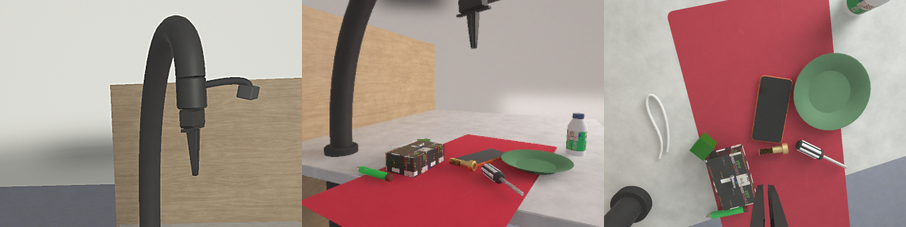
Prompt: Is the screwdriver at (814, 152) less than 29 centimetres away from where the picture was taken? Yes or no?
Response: No

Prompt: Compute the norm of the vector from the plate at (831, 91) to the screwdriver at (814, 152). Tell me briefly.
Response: Straight line: 14.0 centimetres.

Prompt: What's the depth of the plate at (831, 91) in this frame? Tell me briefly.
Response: About 43.7 centimetres from the camera.

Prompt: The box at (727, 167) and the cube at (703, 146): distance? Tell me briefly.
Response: Best guess: 6.9 centimetres.

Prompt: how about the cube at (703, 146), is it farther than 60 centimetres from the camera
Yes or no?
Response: No

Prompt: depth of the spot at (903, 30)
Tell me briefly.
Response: Looks like 41.5 centimetres.

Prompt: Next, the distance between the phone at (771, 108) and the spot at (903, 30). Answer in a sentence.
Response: I'd say 32.3 centimetres.

